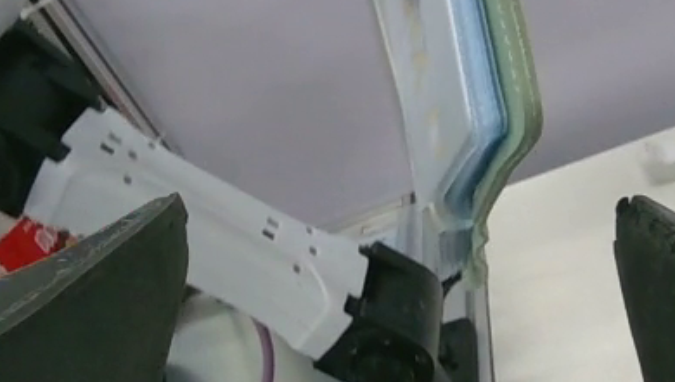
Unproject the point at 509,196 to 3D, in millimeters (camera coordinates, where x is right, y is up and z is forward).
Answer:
(170, -5, 726)

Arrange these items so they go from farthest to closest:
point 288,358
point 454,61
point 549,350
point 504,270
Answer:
1. point 288,358
2. point 504,270
3. point 549,350
4. point 454,61

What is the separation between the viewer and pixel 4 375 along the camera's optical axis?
8.8cm

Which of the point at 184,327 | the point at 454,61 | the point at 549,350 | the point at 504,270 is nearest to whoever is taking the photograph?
the point at 454,61

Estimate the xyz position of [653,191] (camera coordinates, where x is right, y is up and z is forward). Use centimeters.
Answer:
(27.4, 0.0, 62.8)

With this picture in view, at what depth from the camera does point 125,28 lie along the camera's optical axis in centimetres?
73.7

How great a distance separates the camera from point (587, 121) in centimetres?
73.2

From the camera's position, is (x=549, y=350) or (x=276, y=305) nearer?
(x=276, y=305)

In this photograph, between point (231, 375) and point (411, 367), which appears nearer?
point (411, 367)

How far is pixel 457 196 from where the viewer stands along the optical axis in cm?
14.8

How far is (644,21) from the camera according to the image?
0.662 m

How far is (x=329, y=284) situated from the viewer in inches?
17.76

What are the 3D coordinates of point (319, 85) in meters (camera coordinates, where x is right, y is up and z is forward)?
(-0.016, 0.106, 0.747)

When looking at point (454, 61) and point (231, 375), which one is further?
point (231, 375)

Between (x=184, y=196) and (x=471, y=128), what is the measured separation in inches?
12.87

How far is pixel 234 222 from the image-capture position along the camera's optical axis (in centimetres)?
44.3

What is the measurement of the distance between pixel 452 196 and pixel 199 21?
61.5 cm

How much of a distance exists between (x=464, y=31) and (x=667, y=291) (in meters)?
0.056

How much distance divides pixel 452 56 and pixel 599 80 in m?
0.622

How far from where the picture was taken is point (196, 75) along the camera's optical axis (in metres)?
0.759

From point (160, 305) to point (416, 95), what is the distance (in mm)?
68

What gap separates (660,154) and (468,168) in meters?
0.557

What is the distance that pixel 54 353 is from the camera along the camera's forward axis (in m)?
0.099
